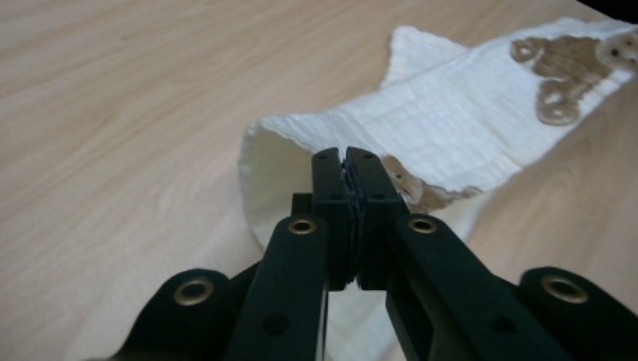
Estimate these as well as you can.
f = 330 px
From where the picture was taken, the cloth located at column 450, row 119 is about 0.186 metres away.
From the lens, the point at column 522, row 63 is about 0.202 metres away.
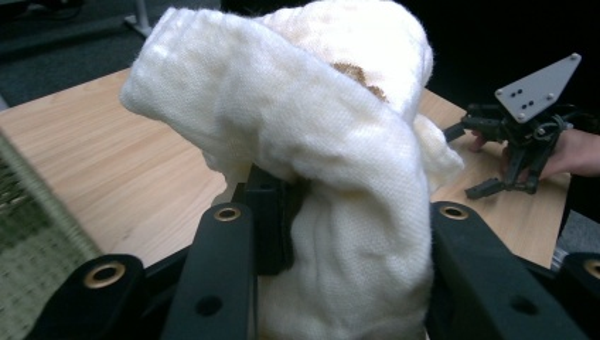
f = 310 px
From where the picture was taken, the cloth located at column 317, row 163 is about 0.071 metres away.
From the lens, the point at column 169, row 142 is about 0.381 metres away.
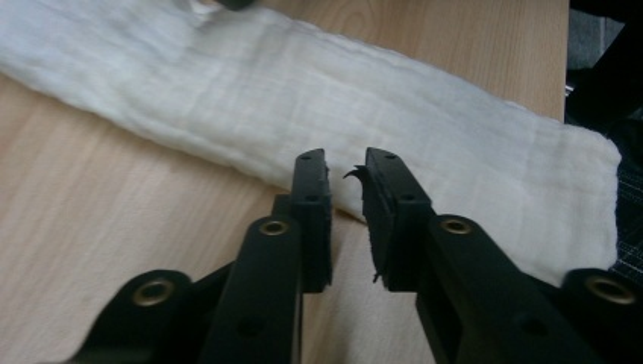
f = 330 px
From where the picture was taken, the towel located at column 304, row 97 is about 0.137 metres away.
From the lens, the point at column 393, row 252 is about 0.080 metres away.
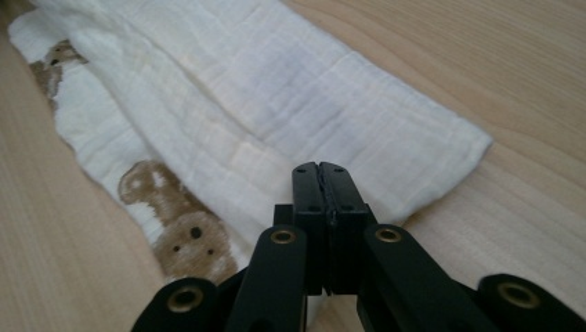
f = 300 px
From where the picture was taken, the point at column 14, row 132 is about 0.176 metres away.
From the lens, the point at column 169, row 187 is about 0.144 metres away.
